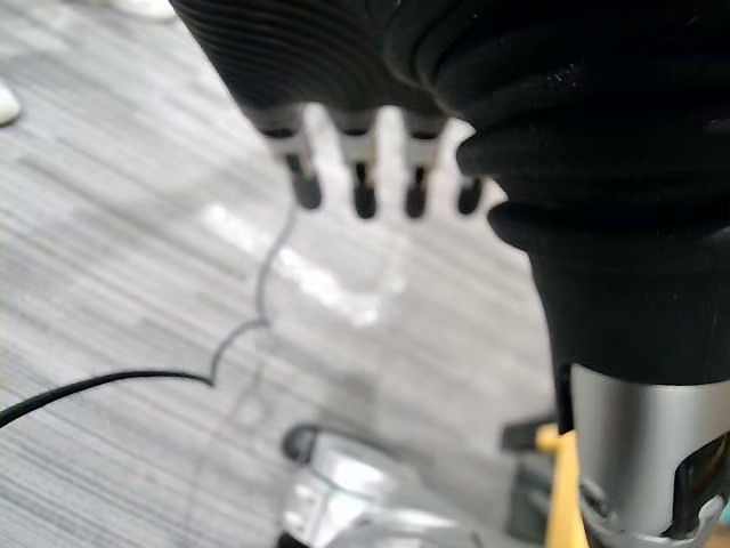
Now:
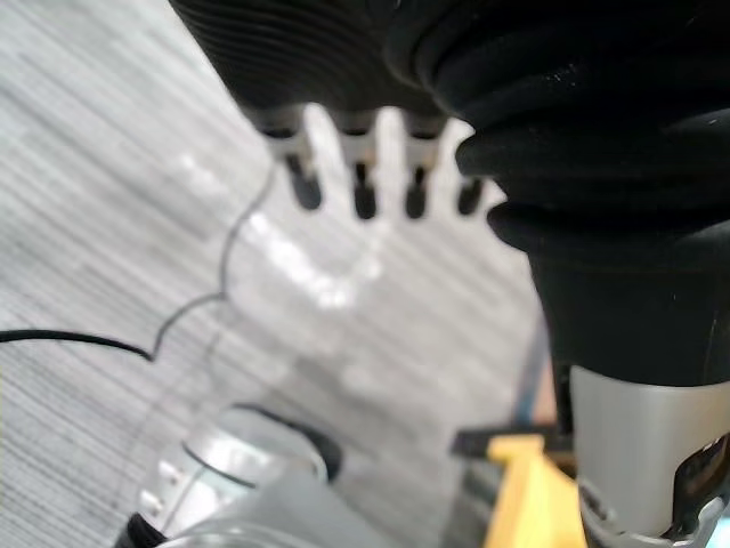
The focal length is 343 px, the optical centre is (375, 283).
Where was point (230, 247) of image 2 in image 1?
[265, 281]
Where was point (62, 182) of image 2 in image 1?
[111, 247]
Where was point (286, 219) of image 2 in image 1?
[311, 248]
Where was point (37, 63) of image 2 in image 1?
[72, 143]
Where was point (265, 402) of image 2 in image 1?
[320, 421]
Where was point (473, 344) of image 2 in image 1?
[505, 340]
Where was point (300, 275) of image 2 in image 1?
[332, 299]
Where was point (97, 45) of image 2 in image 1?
[122, 118]
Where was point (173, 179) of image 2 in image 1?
[207, 229]
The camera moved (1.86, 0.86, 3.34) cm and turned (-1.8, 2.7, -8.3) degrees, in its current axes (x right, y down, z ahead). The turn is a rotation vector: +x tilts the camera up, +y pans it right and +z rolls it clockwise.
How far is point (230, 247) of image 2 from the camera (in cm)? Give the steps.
Match in image 1: (265, 281)
Lens distortion: small
Without the rotation = (265, 281) rotated by (1.8, -2.7, 8.3) degrees = (249, 253)
Parallax in x = 249 - 230 = 19 px
Pixels from centre = 249 - 375 = -126 px
Depth = (focal length × move right - pixels from centre × move ahead) / parallax = (343 × 1.86 - (-126) × 3.34) / 19 = (637.98 - (-420.84)) / 19 = 1058.82 / 19 = 55.7 cm
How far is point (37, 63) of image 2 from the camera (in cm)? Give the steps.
Match in image 1: (72, 143)
Lens distortion: too large to triangulate
Estimated depth ≈ 52.8 cm
